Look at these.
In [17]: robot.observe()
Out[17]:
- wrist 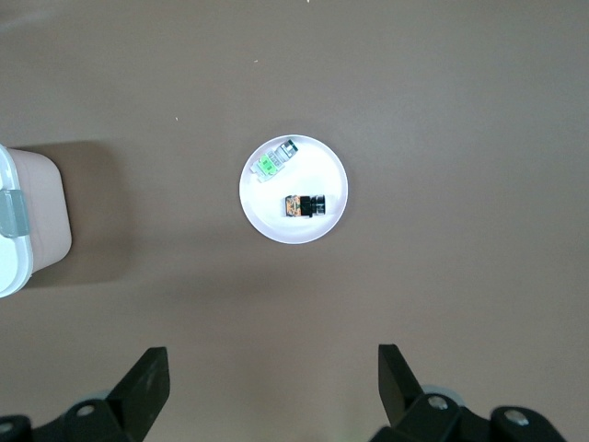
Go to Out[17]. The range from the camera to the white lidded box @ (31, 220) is 52 centimeters.
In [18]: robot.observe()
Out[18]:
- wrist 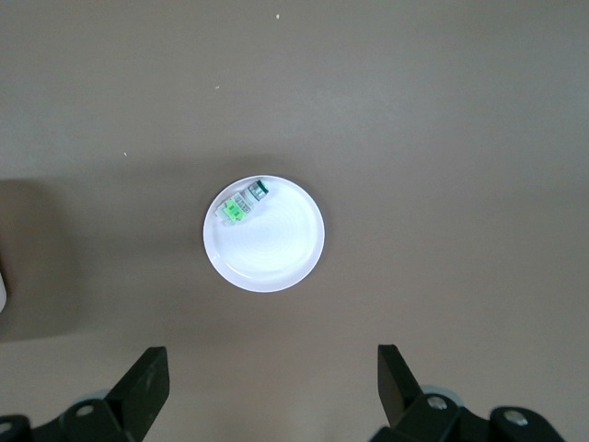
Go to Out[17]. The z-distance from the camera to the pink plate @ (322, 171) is 62 centimeters.
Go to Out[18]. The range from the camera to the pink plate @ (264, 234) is 56 centimeters.
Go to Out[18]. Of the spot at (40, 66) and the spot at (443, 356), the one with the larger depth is the spot at (443, 356).
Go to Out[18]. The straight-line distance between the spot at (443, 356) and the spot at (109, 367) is 58 centimeters.
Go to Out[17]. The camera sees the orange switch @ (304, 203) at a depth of 62 centimeters.
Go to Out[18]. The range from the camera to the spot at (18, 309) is 57 centimeters.
